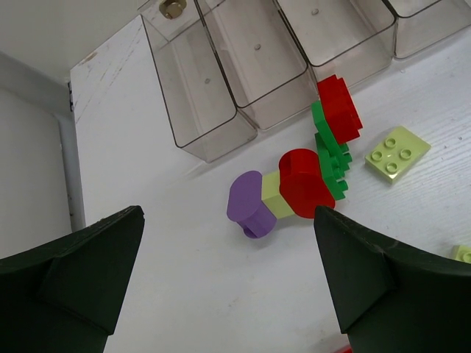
- the green brick located at (393, 157) horizontal side vs hand: right
- lateral gap from the fingertips to the purple lego located at (247, 209): 1.5 centimeters to the right
- fingertip plane to the red plastic two-by-four lego brick located at (303, 189): 6.8 centimeters
- the purple lego located at (247, 209) along-axis distance ahead of gripper: 6.4 centimeters
- the red plastic two-by-four lego brick located at (303, 189) lateral side vs the fingertips: right
